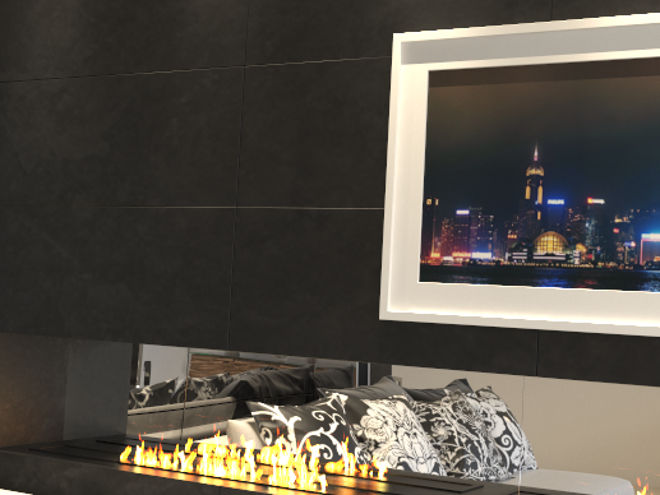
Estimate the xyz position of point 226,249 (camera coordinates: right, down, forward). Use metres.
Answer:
(-0.31, 0.01, 3.44)

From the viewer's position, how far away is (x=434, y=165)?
3.11 meters

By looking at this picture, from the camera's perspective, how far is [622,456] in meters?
3.19

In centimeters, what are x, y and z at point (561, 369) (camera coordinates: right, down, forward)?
(59, 31, 291)

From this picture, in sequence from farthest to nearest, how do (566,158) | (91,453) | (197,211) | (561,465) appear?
(91,453), (197,211), (561,465), (566,158)

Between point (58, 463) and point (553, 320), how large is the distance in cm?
175

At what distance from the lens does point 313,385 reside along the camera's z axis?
369 cm

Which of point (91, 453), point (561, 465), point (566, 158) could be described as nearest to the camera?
point (566, 158)

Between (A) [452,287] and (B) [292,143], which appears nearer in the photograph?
(A) [452,287]

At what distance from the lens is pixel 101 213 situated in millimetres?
3692

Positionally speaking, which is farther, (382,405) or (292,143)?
(382,405)

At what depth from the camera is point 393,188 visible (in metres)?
3.15

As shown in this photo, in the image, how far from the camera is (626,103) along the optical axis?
9.38 feet

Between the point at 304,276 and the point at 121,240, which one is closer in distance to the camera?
the point at 304,276

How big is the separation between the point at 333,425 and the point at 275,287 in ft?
1.86

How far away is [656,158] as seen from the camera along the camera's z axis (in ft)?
9.24

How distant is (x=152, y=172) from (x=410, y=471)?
1237 millimetres

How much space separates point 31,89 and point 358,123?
129 cm

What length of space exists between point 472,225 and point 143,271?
113 centimetres

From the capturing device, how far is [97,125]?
3.73 m

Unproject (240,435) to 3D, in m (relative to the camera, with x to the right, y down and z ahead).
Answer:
(-0.28, 0.60, 3.60)

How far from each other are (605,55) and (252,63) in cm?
109

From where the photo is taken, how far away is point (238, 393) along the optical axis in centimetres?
383
